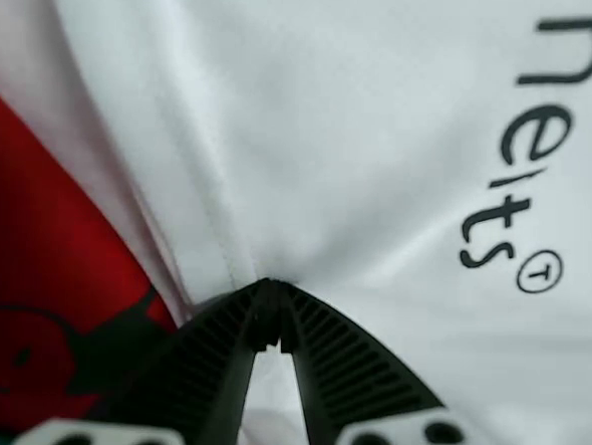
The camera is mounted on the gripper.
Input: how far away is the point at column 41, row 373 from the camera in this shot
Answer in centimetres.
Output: 12.7
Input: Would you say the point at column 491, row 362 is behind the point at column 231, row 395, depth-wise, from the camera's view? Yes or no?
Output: Yes.
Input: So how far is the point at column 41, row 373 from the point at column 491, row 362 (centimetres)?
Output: 14.9
